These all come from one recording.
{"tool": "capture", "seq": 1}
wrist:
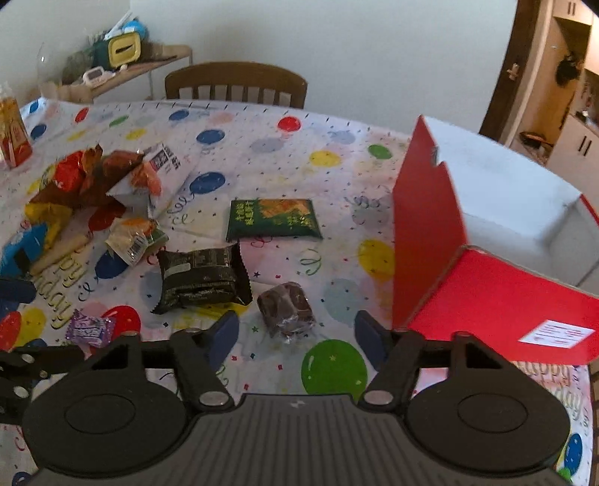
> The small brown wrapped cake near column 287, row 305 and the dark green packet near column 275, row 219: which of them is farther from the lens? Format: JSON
{"answer": "dark green packet"}
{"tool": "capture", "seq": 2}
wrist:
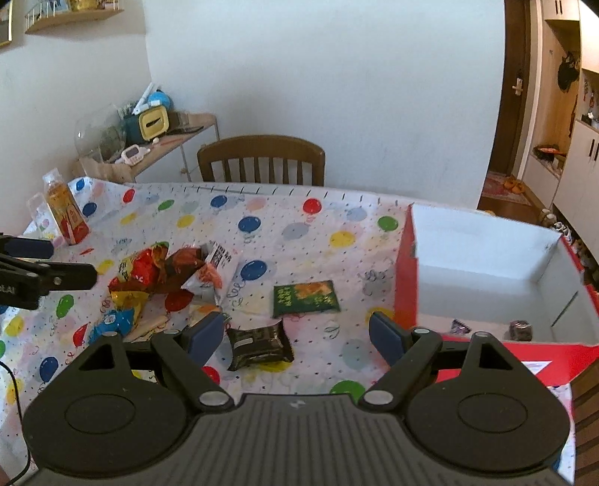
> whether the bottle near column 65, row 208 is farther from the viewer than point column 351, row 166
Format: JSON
{"answer": false}
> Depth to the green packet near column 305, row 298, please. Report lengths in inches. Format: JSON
{"answer_in": 14.3}
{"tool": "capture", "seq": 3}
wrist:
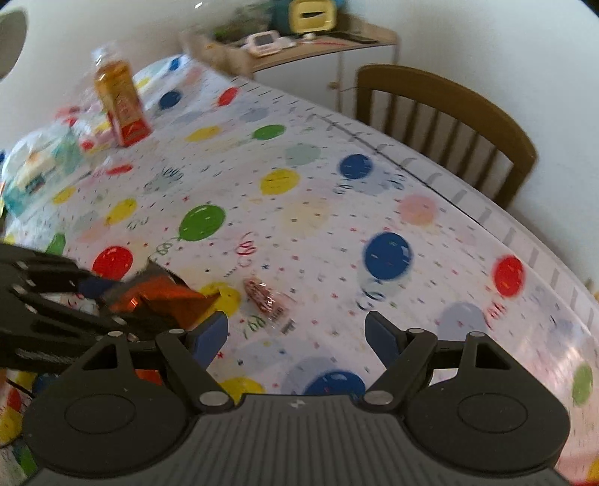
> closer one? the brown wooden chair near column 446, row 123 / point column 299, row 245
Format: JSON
{"answer": "point column 299, row 245"}
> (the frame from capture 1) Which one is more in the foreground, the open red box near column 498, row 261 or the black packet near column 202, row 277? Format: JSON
{"answer": "open red box"}
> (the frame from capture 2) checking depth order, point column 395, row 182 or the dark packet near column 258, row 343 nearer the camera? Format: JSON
{"answer": "dark packet near column 258, row 343"}
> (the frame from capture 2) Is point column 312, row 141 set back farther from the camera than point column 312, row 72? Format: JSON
{"answer": true}
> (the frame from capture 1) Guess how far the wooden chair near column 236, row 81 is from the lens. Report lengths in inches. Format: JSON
{"answer_in": 27.7}
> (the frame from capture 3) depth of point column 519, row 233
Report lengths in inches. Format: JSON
{"answer_in": 9.6}
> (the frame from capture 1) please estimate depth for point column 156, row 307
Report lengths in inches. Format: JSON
{"answer_in": 7.2}
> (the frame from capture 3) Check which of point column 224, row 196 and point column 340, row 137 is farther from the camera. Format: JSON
{"answer": "point column 340, row 137"}
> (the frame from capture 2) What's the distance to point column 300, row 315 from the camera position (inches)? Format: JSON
{"answer_in": 14.0}
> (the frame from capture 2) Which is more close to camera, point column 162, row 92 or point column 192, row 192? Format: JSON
{"answer": "point column 192, row 192"}
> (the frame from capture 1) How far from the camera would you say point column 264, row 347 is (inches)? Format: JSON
{"answer_in": 7.2}
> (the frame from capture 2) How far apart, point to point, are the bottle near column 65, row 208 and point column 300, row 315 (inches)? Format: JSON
{"answer_in": 22.5}
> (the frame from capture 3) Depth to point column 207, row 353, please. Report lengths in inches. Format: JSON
{"answer_in": 3.9}
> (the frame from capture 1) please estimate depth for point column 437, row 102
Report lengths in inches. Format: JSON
{"answer_in": 36.2}
